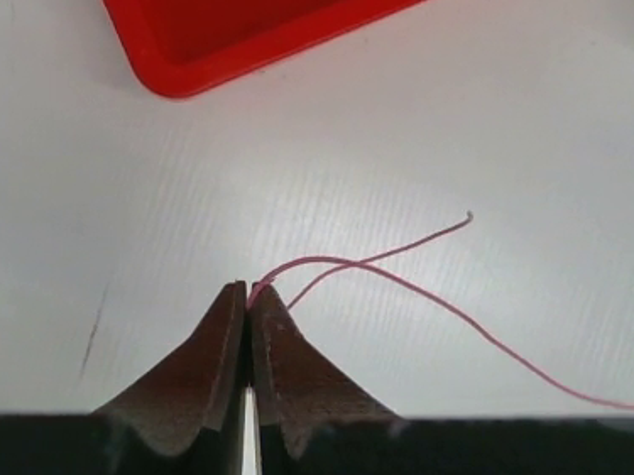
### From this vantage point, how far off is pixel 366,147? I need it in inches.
Looks like 14.4in.

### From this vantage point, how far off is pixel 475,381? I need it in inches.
Looks like 15.2in.

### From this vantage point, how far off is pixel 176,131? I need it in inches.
Looks like 13.7in.

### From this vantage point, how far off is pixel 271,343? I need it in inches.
Looks like 4.1in.

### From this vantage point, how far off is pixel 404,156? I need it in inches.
Looks like 14.5in.

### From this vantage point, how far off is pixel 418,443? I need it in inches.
Looks like 1.3in.

